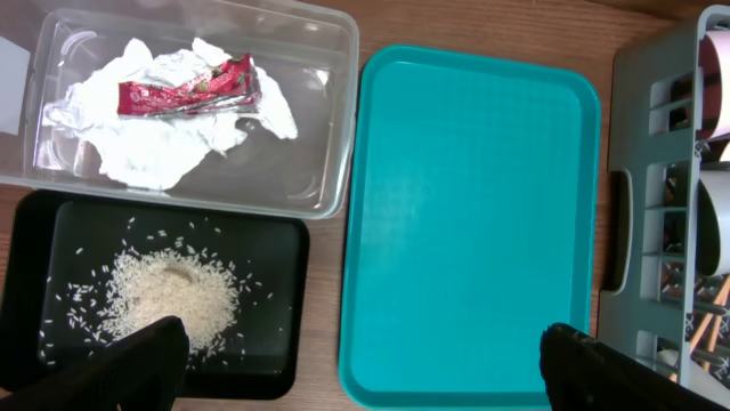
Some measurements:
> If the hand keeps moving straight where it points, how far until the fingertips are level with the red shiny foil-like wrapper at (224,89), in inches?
About 12.0 inches
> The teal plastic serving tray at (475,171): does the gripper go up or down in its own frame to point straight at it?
Down
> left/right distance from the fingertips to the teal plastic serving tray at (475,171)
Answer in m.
0.130 meters right
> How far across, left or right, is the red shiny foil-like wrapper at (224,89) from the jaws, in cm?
14.1 centimeters left
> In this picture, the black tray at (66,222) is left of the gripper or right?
Left
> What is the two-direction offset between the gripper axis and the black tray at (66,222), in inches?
12.2 inches left, then 4.2 inches down
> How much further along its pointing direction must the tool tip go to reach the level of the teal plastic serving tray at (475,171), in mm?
About 352 millimeters
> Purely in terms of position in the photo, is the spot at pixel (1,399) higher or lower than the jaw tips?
Lower
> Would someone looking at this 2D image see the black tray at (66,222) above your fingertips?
Yes
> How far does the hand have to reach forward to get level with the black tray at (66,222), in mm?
About 260 millimeters
